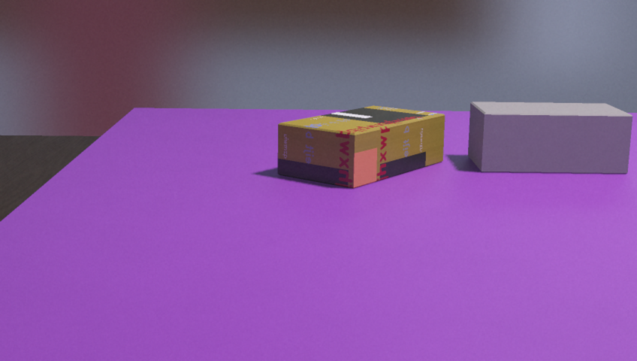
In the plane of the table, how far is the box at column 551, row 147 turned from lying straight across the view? 0°.
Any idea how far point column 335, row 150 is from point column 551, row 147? 122 millimetres.
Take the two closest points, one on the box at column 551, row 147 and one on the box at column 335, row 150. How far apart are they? 17 millimetres.
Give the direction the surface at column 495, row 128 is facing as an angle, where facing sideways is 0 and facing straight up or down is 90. 0°.
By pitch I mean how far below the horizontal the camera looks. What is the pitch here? 13°.
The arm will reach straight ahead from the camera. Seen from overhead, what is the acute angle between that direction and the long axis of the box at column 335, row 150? 37°.
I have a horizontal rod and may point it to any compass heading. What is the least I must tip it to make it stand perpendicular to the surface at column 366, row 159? 0°.
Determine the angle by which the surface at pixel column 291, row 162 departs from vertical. 0°.
